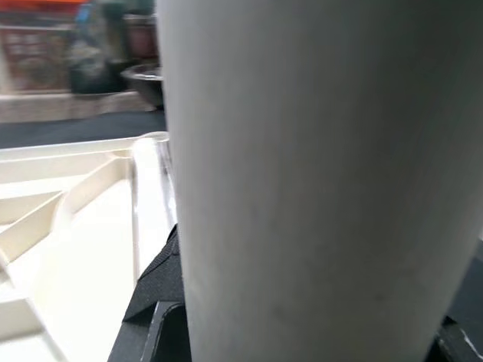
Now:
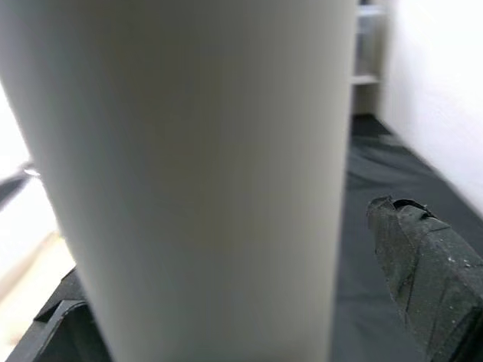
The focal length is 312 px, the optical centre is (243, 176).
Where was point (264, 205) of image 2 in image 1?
out of view
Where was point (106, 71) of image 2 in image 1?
out of view
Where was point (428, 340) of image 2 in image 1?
out of view
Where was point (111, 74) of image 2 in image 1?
out of view
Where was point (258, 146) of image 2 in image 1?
out of view
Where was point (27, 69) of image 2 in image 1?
out of view
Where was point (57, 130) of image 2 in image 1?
out of view
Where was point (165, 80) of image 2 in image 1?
out of view
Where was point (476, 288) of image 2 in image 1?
out of view
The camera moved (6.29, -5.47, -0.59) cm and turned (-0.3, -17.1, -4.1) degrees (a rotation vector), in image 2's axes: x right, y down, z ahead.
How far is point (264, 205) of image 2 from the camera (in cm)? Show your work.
Match in image 1: out of view, so can't triangulate
Depth by eye ≈ 4.5 cm
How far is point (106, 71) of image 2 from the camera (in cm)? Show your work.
Match in image 1: out of view, so can't triangulate
Depth by eye ≈ 3.6 cm
